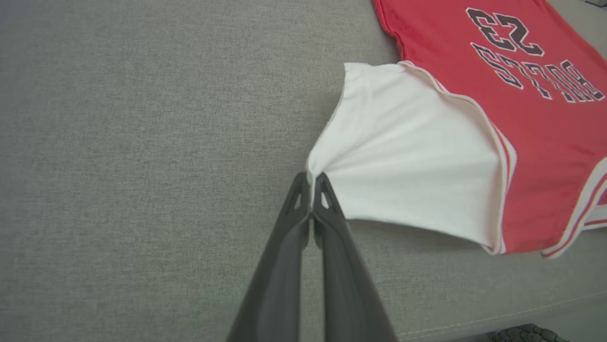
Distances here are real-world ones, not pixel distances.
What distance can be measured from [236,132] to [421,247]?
0.573ft

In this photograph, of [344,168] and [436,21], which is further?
[436,21]

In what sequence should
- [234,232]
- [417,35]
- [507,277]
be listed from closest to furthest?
[234,232] < [507,277] < [417,35]

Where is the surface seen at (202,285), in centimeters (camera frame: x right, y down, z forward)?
(-6.8, 8.4, 15.6)

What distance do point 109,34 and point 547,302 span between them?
0.460 m

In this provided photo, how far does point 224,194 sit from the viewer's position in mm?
170

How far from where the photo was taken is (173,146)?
0.568 ft

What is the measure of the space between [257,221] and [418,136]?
0.424 ft

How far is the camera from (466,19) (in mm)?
277

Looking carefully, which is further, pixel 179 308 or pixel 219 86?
pixel 219 86

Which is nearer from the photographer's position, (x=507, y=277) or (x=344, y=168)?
(x=344, y=168)

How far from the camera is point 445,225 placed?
0.159m

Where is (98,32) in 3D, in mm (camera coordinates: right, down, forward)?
(-182, -118, 197)

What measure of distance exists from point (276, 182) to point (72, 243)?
14.3 cm

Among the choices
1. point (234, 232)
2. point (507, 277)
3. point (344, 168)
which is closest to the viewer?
point (344, 168)

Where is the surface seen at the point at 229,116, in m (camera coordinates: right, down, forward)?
(-0.059, -0.038, 0.186)

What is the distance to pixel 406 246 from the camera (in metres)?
0.183

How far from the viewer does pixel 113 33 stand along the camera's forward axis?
0.198 metres

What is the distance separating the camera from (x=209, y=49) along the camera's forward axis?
203mm

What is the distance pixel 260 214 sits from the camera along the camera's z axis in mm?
171

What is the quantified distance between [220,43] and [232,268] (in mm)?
189

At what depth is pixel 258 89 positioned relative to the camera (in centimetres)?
19.7

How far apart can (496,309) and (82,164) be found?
34.3 cm
